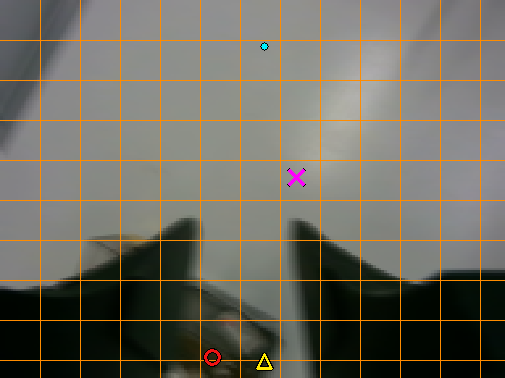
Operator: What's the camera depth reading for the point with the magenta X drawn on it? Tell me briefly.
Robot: About 383 millimeters.
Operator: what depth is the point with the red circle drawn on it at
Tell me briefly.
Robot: Maybe 377 millimeters.
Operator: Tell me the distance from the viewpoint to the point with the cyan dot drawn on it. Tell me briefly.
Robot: Around 398 millimeters.
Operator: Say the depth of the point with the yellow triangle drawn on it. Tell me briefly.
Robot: Roughly 332 millimeters from the viewpoint.
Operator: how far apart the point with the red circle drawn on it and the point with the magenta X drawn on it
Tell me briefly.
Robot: About 244 millimeters apart.
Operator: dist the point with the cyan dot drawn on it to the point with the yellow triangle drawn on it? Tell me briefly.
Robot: Around 377 millimeters, point to point.
